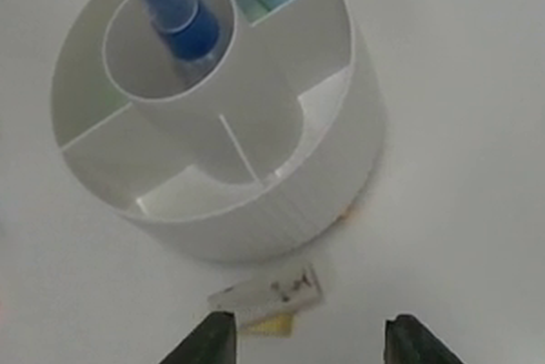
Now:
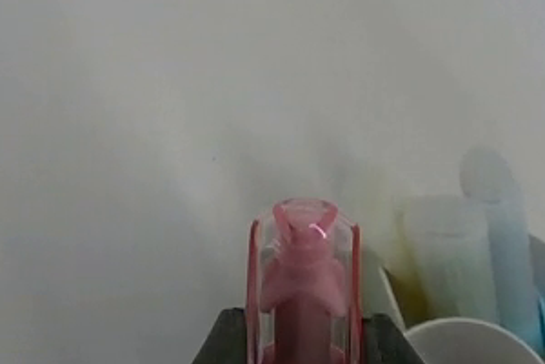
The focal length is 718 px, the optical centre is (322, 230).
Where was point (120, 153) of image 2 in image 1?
[67, 24]
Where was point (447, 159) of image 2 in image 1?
out of view
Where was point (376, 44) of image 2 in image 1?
out of view
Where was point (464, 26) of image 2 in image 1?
out of view
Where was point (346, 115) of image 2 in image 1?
out of view
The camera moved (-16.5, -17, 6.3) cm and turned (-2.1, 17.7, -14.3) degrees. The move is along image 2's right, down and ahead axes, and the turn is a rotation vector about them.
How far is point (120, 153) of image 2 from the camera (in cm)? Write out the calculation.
Match in image 1: (67, 24)
Lens distortion: small
With the camera's turn undone = (67, 24) rotated by (2.1, -17.7, 14.3) degrees = (-148, -141)
Disparity in y = -141 - 153 = -294 px
Pixels from centre = -141 - 230 = -371 px
Depth = (focal length × move down - pixels from centre × move ahead) / disparity = (718 × (-17) - (-371) × 6.3) / (-294) = (-12206 - (-2337.3)) / (-294) = -9868.7 / (-294) = 33.6 cm
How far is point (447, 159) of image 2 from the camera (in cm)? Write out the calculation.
Match in image 1: out of view, so can't triangulate
Depth by eye ≈ 34.9 cm
